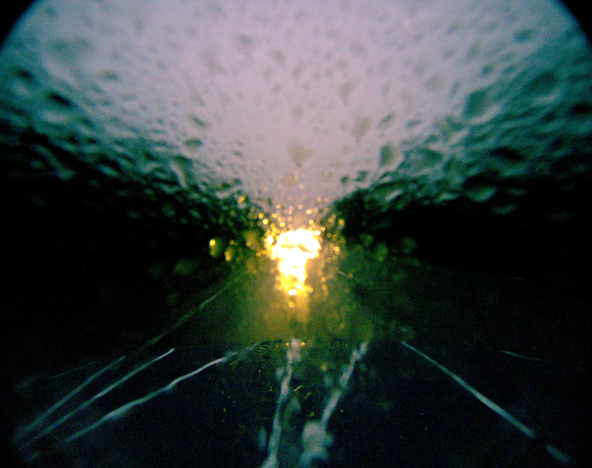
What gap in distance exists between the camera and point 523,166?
41.9 feet

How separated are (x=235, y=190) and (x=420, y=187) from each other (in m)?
44.3

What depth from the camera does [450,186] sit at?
45.9 feet

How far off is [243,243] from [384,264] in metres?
21.6

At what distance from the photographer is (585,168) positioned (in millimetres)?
8519

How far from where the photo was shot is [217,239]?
21.8 meters

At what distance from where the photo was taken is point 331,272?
30.1 feet

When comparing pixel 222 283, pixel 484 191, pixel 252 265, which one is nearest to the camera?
pixel 222 283

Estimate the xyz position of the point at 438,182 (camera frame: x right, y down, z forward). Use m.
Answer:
(15.77, -6.03, 23.23)

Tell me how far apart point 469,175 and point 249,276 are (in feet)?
61.2

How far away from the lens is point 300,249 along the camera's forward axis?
23.1 m

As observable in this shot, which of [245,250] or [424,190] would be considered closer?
[424,190]

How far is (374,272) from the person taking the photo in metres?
8.78

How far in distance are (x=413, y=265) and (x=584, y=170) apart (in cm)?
676

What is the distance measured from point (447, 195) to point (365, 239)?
1634 cm

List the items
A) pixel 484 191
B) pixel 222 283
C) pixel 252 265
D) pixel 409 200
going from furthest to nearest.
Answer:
pixel 409 200, pixel 484 191, pixel 252 265, pixel 222 283

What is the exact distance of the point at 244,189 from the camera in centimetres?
6870

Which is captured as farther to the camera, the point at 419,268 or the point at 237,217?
the point at 237,217

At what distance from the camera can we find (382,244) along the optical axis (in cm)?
2249

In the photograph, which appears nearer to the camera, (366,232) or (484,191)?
(484,191)

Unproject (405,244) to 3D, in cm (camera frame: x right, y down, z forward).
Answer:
(931, 74, 1793)

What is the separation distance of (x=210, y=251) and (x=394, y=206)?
2557cm

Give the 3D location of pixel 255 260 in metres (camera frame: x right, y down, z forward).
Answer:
(-2.77, 1.61, 13.83)
